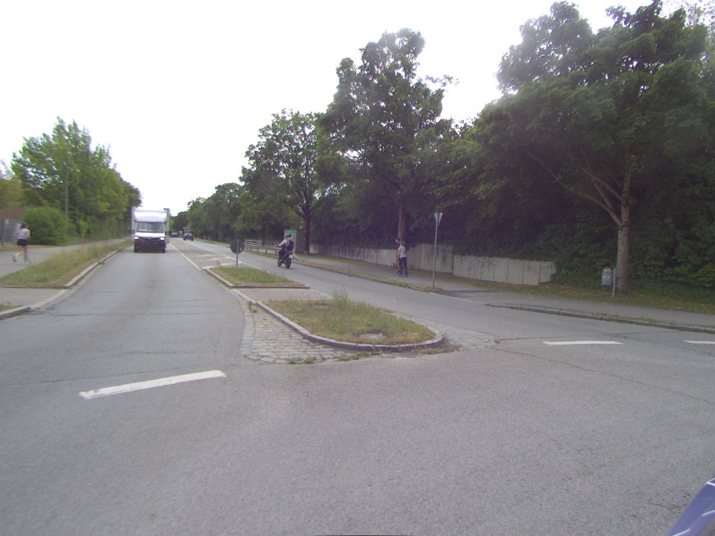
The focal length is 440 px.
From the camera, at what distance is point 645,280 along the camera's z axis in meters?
15.4

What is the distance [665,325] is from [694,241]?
630 cm

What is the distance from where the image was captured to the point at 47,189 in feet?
143

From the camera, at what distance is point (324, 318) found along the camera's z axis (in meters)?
7.87

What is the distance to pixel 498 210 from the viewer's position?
64.3ft

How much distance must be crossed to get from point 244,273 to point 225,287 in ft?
8.96

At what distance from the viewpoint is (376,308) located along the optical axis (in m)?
9.79

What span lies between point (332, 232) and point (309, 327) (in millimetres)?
38629

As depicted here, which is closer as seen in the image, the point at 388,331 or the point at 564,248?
the point at 388,331

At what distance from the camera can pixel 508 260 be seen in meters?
20.9

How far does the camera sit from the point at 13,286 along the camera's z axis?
10937 mm

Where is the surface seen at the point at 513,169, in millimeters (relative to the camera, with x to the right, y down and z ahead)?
(6779, -4090, 19055)

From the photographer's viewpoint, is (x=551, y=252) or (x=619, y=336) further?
(x=551, y=252)

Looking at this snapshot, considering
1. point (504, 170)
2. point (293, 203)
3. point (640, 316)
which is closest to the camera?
point (640, 316)

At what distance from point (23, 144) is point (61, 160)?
19.6 ft

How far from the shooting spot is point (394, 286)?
1608 centimetres

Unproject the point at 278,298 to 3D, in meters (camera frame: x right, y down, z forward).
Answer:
(-2.00, 0.73, 11.30)

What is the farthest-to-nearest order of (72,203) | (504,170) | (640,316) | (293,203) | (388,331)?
(72,203), (293,203), (504,170), (640,316), (388,331)

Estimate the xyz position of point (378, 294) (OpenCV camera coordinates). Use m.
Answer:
(0.64, 0.77, 13.36)

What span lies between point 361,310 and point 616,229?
42.5 feet

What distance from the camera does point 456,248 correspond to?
2492 centimetres

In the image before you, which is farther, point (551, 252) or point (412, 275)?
point (412, 275)

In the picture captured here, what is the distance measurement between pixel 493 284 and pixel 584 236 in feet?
14.3
